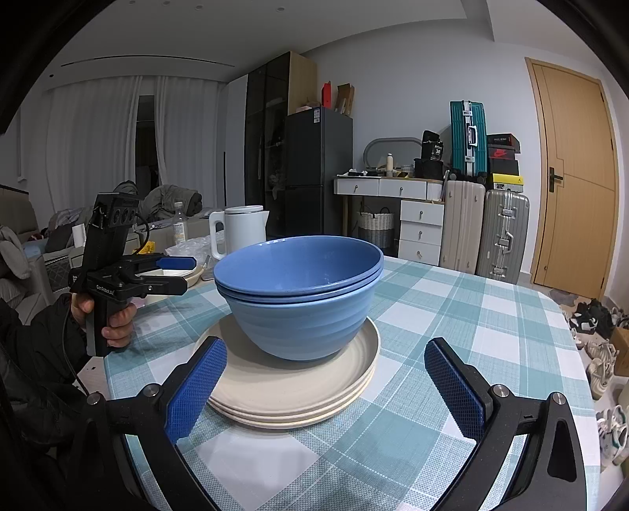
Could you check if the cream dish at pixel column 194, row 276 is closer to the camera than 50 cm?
no
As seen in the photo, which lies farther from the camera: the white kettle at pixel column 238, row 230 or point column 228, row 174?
It's point column 228, row 174.
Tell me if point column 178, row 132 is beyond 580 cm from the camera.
no
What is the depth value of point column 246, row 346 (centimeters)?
Around 28.5 cm.
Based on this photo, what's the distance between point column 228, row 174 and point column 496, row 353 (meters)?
My estimate is 4.007 m.
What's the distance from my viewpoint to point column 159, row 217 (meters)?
Looks like 1.686 m.
